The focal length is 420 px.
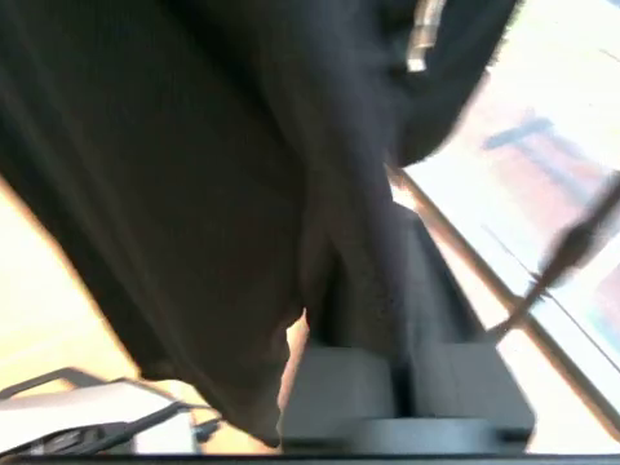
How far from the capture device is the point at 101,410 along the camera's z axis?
852 millimetres

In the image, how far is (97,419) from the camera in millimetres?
838

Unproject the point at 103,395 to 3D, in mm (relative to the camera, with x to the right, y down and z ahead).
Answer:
(-411, 329, 874)

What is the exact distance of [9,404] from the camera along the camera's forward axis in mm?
851

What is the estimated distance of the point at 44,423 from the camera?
832 millimetres

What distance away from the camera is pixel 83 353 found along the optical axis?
1146mm

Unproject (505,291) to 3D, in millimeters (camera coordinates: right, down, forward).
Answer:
(604, 181, 1219)

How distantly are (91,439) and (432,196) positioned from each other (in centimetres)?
116.2

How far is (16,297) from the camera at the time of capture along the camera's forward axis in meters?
1.25

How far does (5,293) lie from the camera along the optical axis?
1258 mm

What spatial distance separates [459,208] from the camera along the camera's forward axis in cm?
139.2

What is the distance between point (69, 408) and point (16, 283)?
23.66 inches

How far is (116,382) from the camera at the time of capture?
0.90m

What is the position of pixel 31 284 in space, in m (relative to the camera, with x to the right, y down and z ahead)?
(-0.797, 0.151, 1.272)

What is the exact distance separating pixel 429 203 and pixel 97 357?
1108 millimetres
